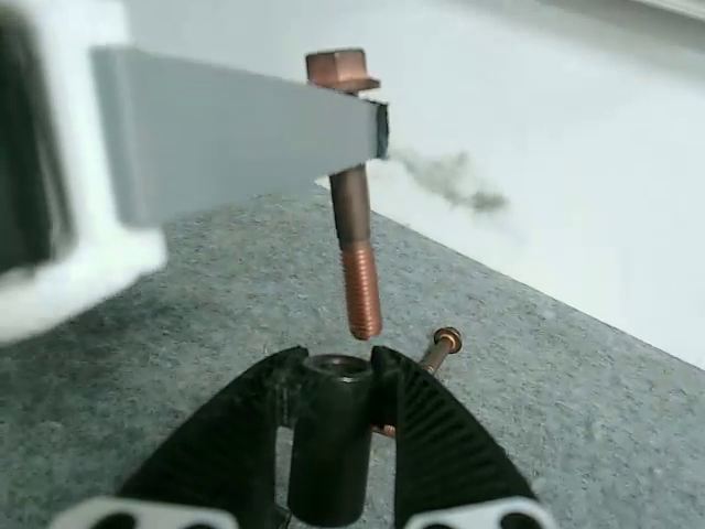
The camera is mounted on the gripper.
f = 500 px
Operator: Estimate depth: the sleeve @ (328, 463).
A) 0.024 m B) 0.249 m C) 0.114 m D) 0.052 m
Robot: C) 0.114 m
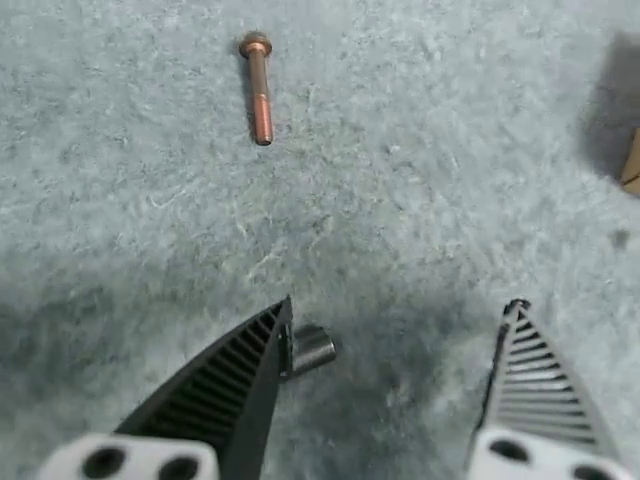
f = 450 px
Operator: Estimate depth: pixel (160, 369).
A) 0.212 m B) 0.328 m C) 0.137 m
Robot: A) 0.212 m
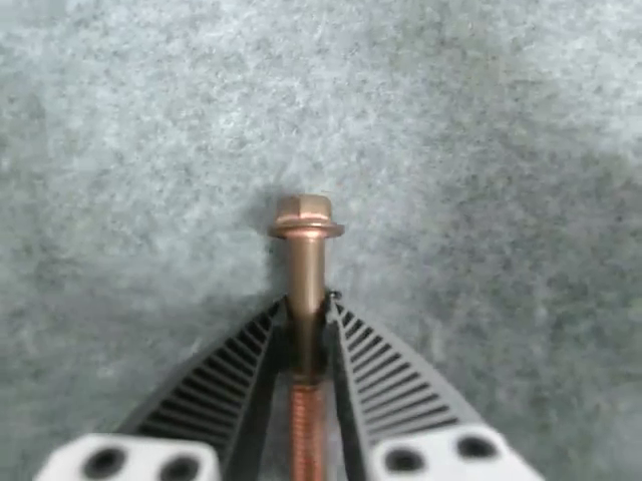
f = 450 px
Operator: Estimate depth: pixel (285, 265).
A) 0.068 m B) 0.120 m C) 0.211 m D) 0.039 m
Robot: B) 0.120 m
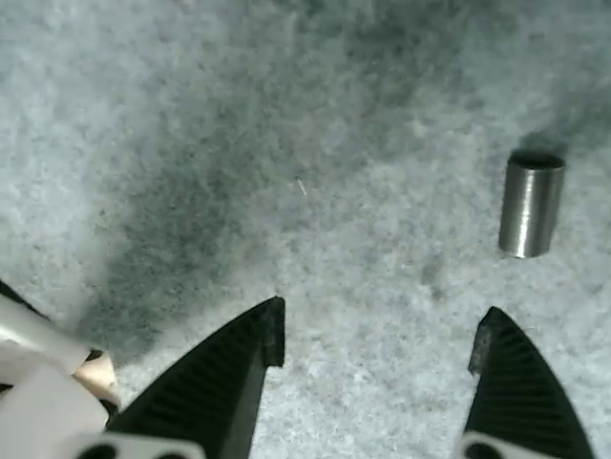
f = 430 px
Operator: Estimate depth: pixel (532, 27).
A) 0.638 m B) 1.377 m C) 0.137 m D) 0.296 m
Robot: C) 0.137 m
